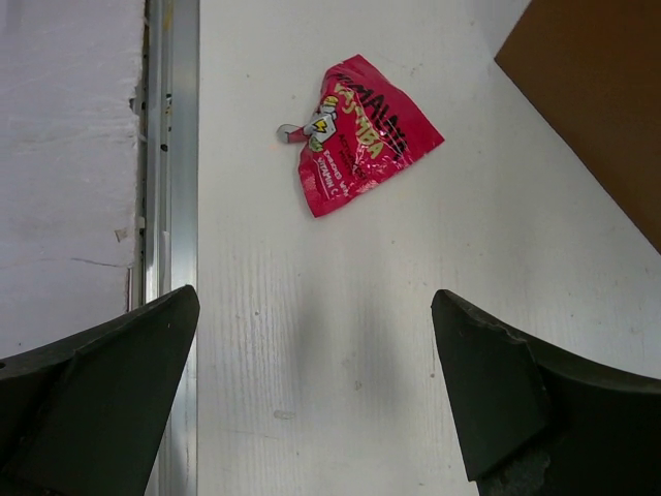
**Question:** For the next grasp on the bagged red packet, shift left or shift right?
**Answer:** right

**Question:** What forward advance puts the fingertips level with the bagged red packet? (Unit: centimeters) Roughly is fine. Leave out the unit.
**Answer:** 15

